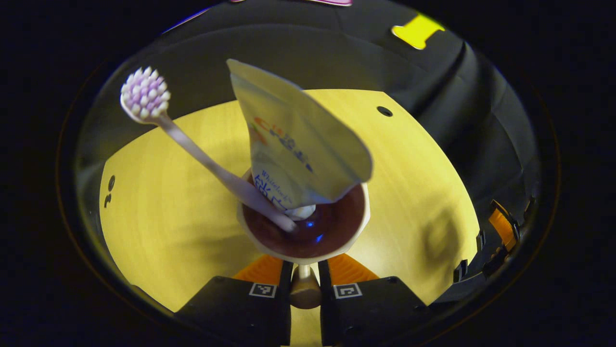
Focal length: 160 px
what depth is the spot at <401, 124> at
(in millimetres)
Approximately 337 millimeters.
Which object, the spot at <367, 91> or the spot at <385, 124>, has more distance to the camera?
Looks like the spot at <367, 91>.
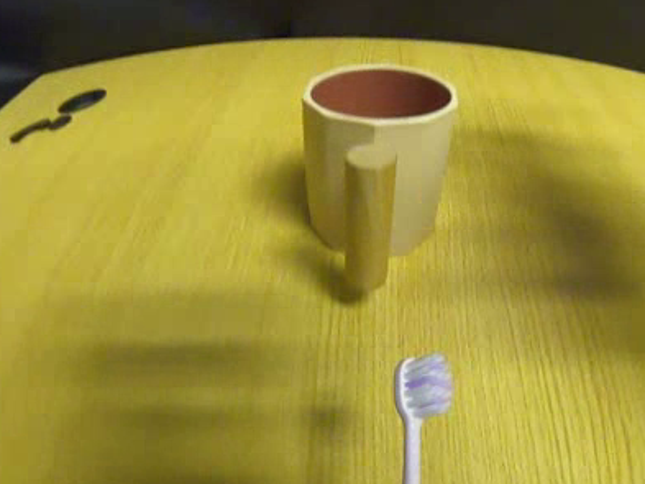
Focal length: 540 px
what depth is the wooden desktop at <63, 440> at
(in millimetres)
Approximately 217 millimeters.
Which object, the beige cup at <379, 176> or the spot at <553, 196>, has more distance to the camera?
Looks like the spot at <553, 196>.
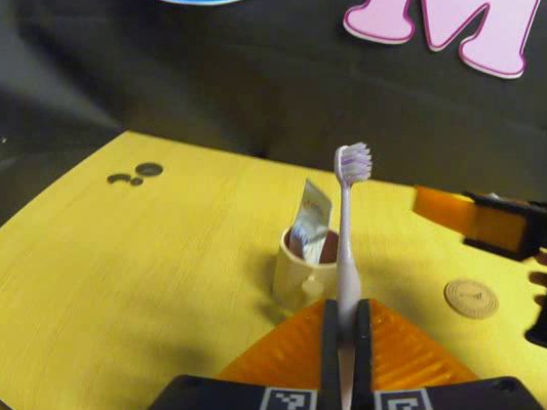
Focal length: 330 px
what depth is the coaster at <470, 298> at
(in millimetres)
Approximately 380 millimeters.
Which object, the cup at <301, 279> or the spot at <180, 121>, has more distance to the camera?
Looks like the spot at <180, 121>.
